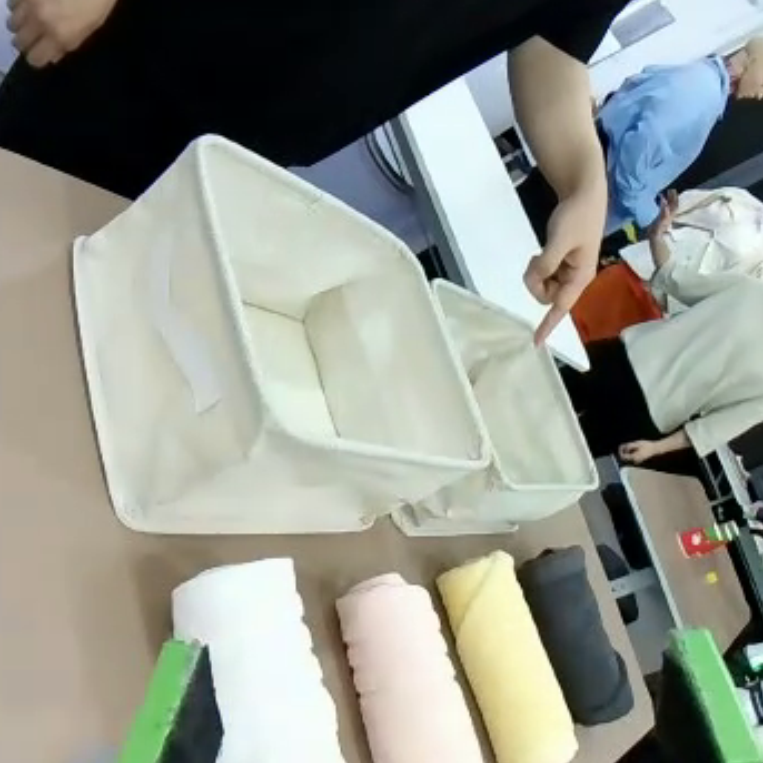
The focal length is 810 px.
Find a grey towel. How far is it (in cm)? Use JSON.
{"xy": [559, 597], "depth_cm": 87.3}
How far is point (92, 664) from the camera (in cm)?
40.1
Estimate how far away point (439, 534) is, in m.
0.79
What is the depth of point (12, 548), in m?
0.39
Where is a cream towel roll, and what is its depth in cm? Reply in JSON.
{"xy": [421, 732], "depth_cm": 54.3}
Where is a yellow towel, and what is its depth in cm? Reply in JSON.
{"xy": [490, 621], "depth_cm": 71.1}
